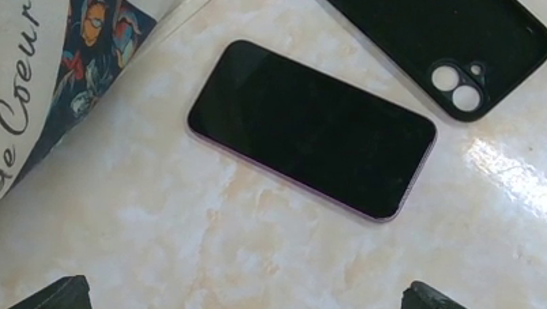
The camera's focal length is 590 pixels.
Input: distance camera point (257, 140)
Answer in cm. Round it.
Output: 38 cm
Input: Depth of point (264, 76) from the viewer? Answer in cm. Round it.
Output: 39 cm
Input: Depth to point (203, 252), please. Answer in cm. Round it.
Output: 37 cm
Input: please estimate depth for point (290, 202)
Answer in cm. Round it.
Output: 37 cm
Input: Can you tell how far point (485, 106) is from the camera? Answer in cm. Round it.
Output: 37 cm
